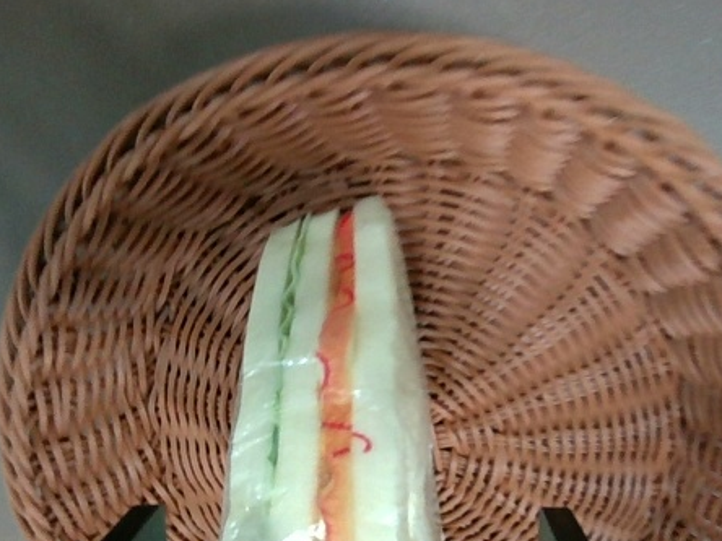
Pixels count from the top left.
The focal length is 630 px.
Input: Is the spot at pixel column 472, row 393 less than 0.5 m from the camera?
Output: yes
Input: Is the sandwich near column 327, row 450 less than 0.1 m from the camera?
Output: no
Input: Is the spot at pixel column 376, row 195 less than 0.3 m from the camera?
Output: yes
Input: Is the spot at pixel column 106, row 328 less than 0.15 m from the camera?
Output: no
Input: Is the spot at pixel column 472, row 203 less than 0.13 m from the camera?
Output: no
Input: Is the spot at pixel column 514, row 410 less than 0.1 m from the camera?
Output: no
